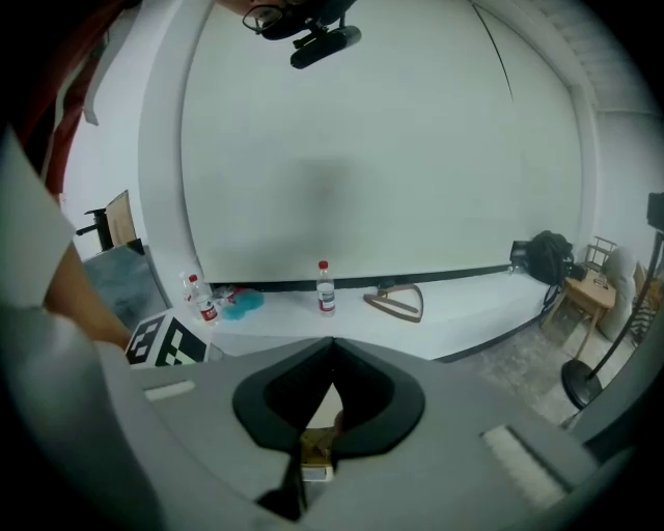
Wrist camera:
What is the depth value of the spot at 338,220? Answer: I'd estimate 57.1 cm.
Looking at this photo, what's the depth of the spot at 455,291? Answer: It's 67.7 cm away.
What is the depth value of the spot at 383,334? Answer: Somewhere near 51.7 cm.
